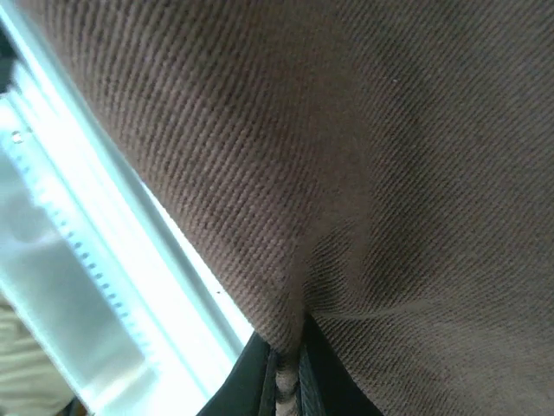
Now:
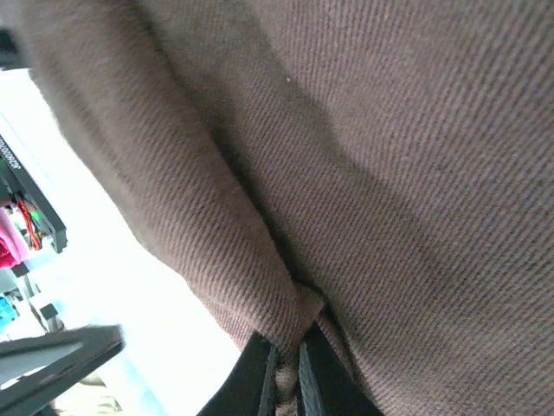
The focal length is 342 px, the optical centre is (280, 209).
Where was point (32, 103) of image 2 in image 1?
out of view
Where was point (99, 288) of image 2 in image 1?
[60, 161]
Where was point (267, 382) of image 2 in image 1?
on the gripper
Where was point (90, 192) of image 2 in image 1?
out of view
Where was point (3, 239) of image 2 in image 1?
out of view
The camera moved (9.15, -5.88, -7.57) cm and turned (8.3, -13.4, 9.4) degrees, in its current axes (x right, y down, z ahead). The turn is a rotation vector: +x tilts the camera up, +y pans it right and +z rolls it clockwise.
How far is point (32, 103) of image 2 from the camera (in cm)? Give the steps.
Same point in image 1: out of view, so can't triangulate
Depth ≈ 25.1 cm
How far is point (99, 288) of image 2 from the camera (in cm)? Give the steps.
Same point in image 1: (60, 161)
Lens distortion: small
With the camera's turn undone = (60, 161) rotated by (-8.3, 13.4, -9.4) degrees = (160, 240)
Disparity in x = 160 − 99 = 61 px
Pixels from centre = 160 − 280 = -120 px
Depth = (focal length × move right − pixels from centre × move ahead) ÷ disparity = (342 × 9.15 − (-120) × (-7.57)) ÷ 61 = (3129.3 − 908.4) ÷ 61 = 2220.9 ÷ 61 = 36.4 cm
